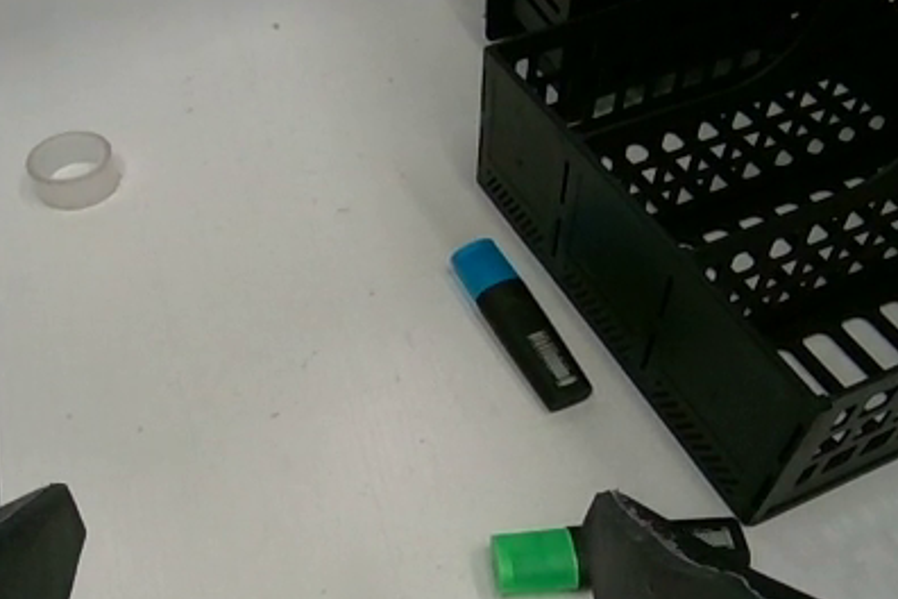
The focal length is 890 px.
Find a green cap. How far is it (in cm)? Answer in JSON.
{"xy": [536, 561], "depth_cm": 36.3}
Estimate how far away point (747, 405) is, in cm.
35.0
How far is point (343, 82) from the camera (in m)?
0.582
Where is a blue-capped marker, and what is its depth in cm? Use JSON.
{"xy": [506, 300], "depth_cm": 44.4}
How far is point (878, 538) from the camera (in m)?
0.376
